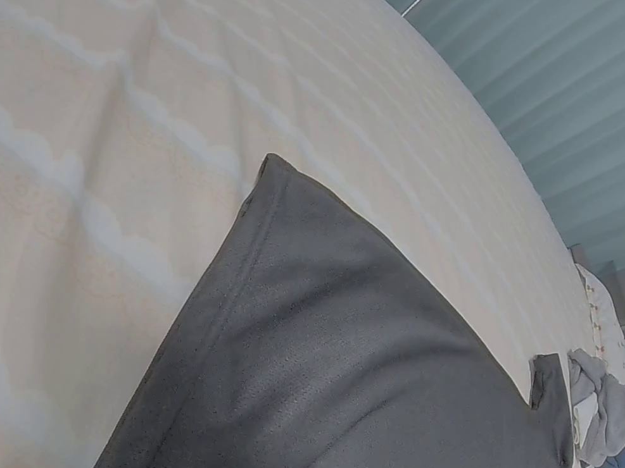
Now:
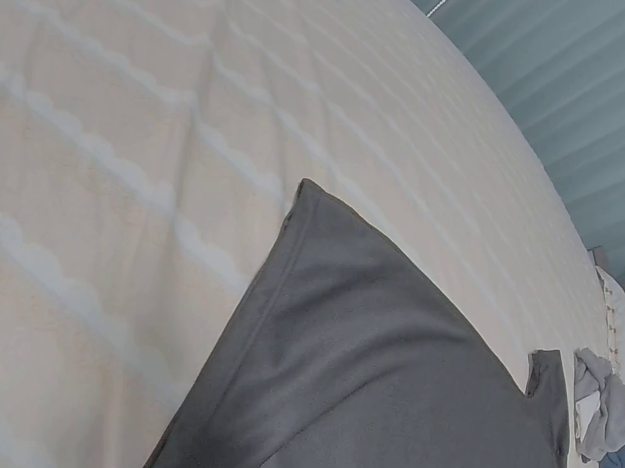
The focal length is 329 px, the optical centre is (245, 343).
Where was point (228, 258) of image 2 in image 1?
[161, 255]
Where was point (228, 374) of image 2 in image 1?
[159, 425]
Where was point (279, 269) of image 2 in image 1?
[235, 268]
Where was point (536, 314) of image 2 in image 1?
[532, 315]
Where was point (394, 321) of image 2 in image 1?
[391, 334]
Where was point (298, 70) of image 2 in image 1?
[262, 42]
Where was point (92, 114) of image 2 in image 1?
out of view
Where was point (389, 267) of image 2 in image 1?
[382, 266]
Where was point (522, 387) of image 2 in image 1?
[526, 398]
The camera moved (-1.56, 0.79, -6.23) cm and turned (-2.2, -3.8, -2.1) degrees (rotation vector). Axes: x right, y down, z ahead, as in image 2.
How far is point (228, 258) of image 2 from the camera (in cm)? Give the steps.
In image 1: (161, 255)
Lens distortion: small
Without the rotation = (161, 255) rotated by (2.2, 3.8, 2.1) degrees = (187, 240)
Parallax in x = 187 − 228 = -41 px
Pixels from centre = 187 − 245 = -58 px
Depth = (focal length × move right − pixels from centre × move ahead) / parallax = (329 × (-1.56) − (-58) × (-6.23)) / (-41) = (-513.24 − 361.34) / (-41) = -874.58 / (-41) = 21.3 cm
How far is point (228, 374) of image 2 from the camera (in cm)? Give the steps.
In image 1: (159, 425)
Lens distortion: small
Without the rotation = (159, 425) rotated by (2.2, 3.8, 2.1) degrees = (180, 408)
Parallax in x = 180 − 228 = -48 px
Pixels from centre = 180 − 245 = -65 px
Depth = (focal length × move right − pixels from centre × move ahead) / parallax = (329 × (-1.56) − (-65) × (-6.23)) / (-48) = (-513.24 − 404.95) / (-48) = -918.19 / (-48) = 19.1 cm
